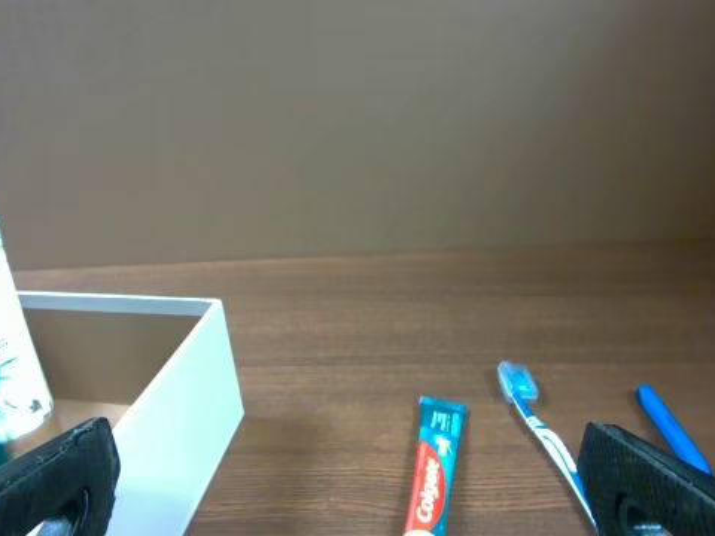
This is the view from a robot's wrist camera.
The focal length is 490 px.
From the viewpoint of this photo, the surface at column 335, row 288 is 21.7 in away.
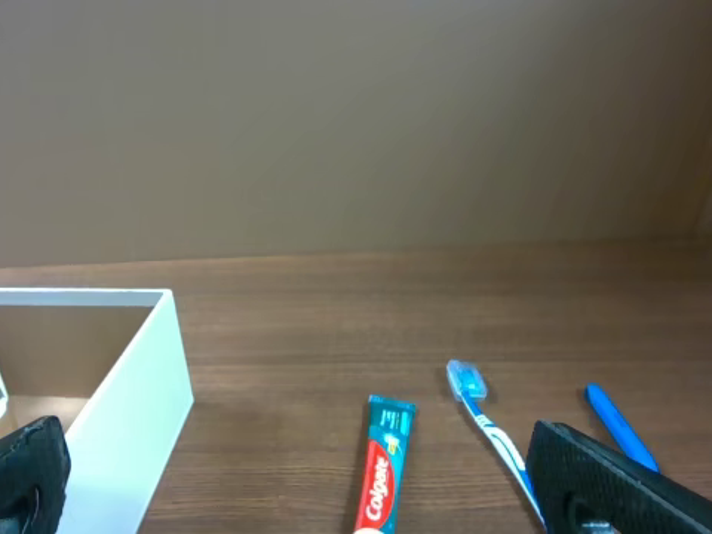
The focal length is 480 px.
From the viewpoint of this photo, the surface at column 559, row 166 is 24.3 in away.
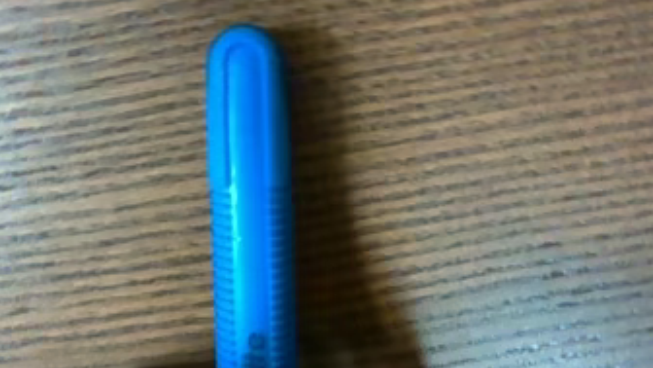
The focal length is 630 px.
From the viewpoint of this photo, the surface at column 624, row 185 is 3.7 in away.
